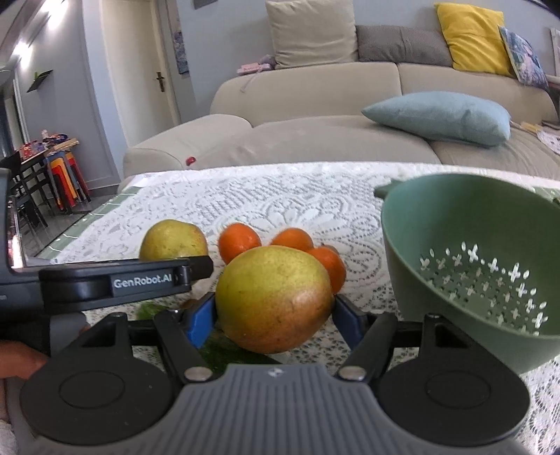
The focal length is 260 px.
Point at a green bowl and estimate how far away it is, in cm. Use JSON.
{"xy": [473, 245], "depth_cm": 21.4}
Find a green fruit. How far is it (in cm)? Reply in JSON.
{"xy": [273, 293], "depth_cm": 11.3}
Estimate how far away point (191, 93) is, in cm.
245.3
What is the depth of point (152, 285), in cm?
12.0
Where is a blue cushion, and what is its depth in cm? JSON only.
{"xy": [438, 116], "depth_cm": 54.5}
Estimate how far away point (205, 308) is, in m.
0.113
